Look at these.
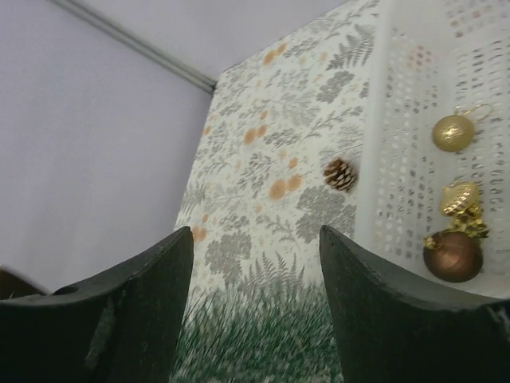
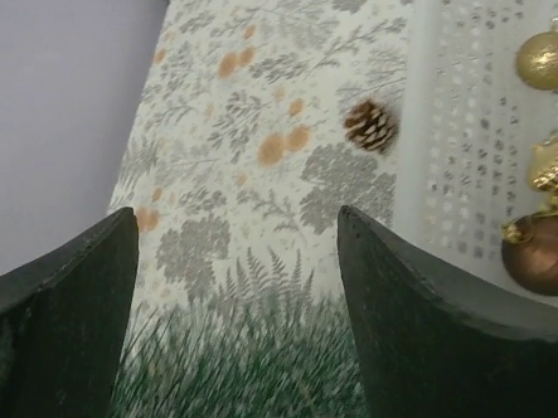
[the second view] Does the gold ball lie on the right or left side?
right
